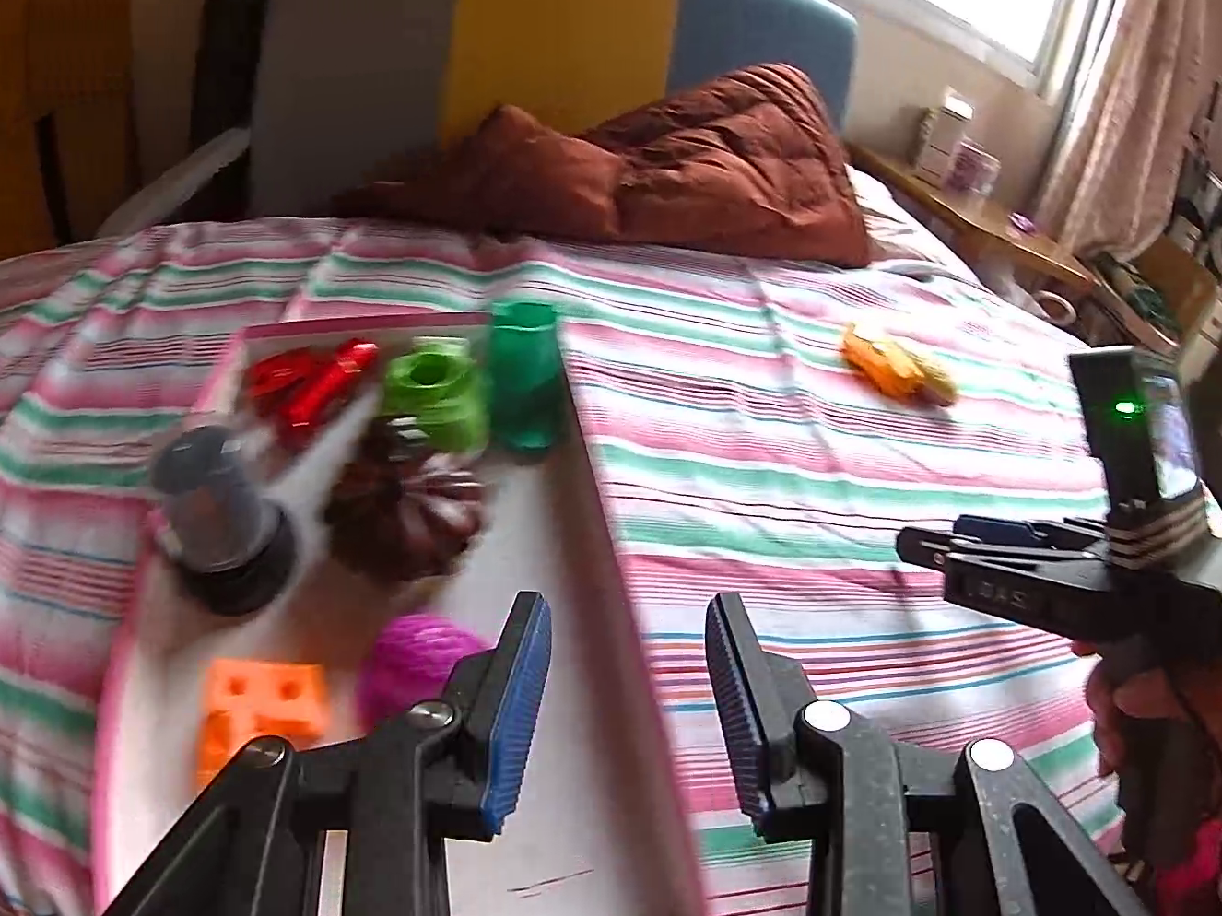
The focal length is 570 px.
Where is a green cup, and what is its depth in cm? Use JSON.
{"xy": [524, 363], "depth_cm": 25.9}
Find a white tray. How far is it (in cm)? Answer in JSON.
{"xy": [591, 878], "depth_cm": 14.1}
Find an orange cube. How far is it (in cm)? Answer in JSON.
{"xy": [252, 699], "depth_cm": 14.1}
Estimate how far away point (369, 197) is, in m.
0.430
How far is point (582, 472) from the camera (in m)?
0.244
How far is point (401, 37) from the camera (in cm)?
71.1
